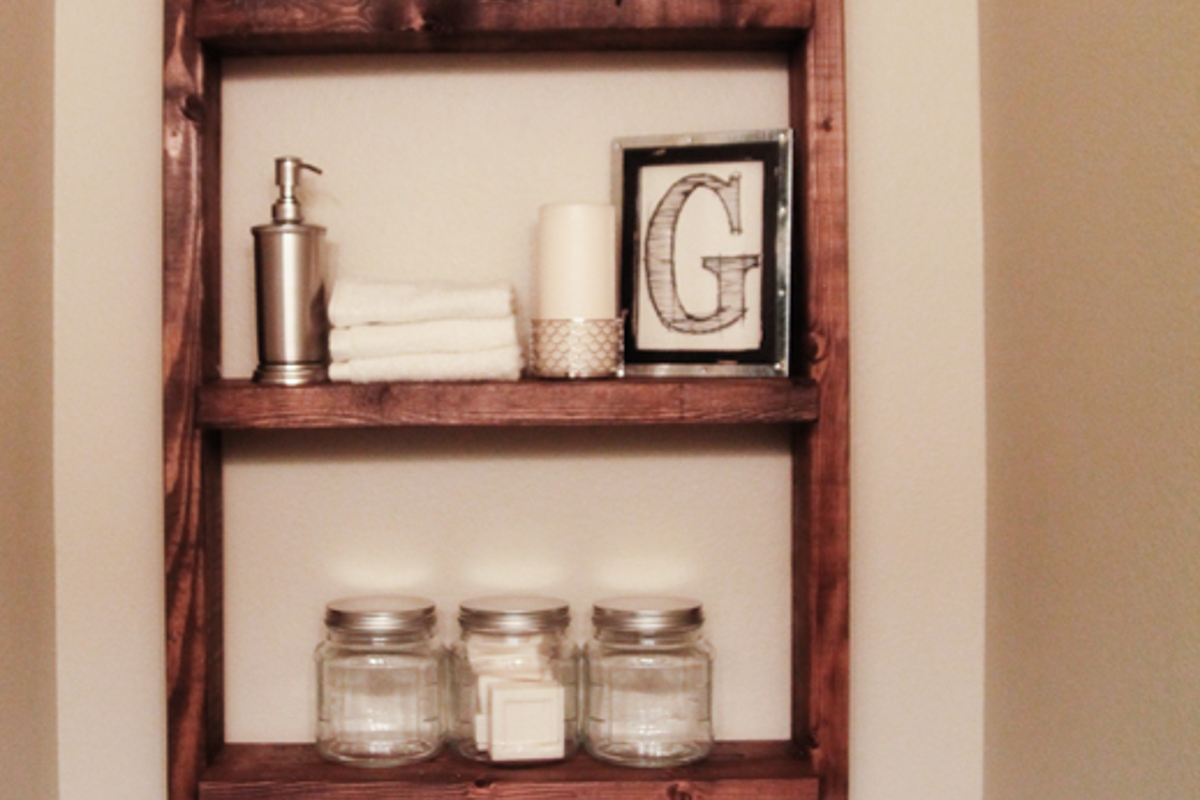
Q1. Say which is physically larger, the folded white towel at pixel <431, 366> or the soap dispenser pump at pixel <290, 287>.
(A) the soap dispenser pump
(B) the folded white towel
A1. A

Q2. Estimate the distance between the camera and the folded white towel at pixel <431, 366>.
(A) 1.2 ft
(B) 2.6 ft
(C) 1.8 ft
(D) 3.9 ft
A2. D

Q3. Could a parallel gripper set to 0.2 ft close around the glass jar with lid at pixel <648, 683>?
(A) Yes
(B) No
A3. B

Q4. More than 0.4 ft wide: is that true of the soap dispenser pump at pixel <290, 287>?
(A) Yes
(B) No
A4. B

